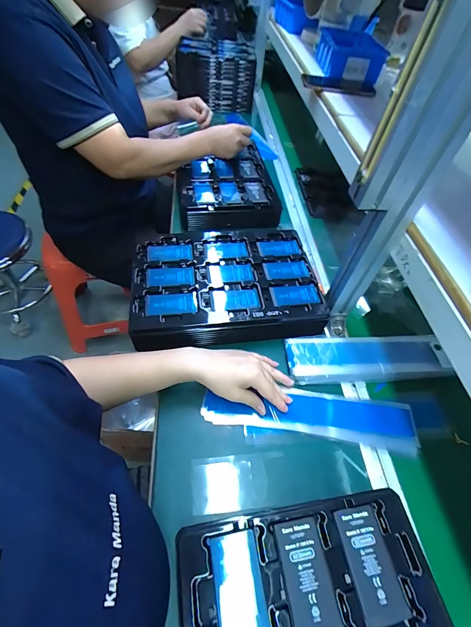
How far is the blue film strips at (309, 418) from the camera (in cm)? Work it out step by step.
Endpoints: (204, 397), (416, 432)
Actual size ≈ 33.1 cm
Size in pixels = √((416 − 204)² + (432 − 397)²) = 215 px
Focal length ≈ 300 px
Distance = focal length × actual size / size in pixels = 300 × 33.1 / 215 = 46.2 cm
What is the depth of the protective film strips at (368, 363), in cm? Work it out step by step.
Endpoints: (287, 362), (447, 356)
Actual size ≈ 27.1 cm
Size in pixels = √((447 − 287)² + (362 − 356)²) = 160 px
Distance = focal length × actual size / size in pixels = 300 × 27.1 / 160 = 50.8 cm
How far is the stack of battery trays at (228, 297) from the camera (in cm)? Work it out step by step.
Endpoints: (128, 318), (327, 306)
Actual size ≈ 38.2 cm
Size in pixels = √((327 − 128)² + (318 − 306)²) = 199 px
Distance = focal length × actual size / size in pixels = 300 × 38.2 / 199 = 57.6 cm
